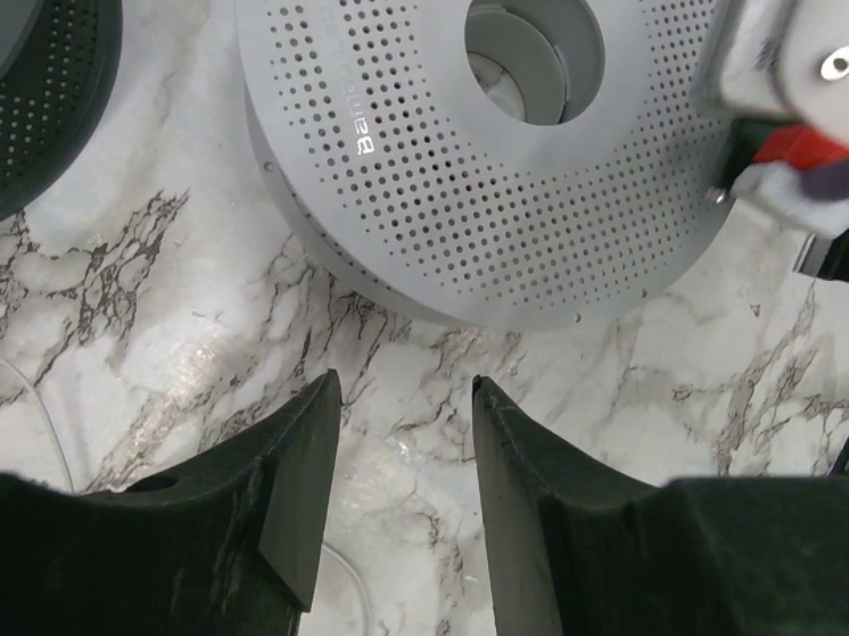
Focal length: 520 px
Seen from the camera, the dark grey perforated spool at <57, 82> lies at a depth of 191 millimetres.
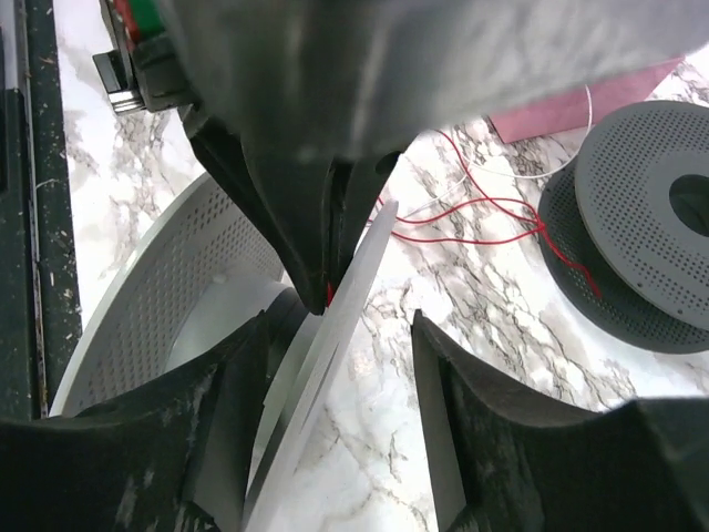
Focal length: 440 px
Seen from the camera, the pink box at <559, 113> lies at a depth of 388 millimetres.
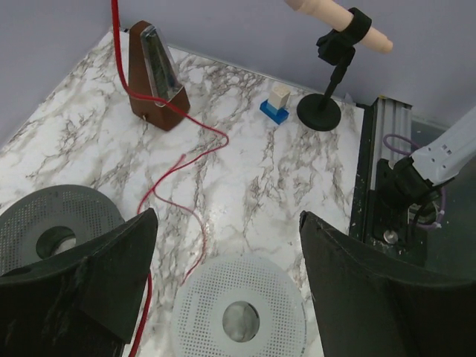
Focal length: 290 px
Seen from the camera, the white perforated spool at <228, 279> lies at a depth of 444 millimetres.
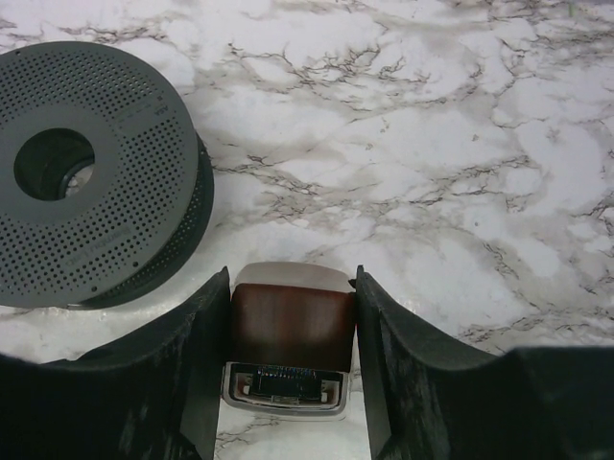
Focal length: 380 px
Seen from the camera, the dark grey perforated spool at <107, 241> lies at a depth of 251 millimetres.
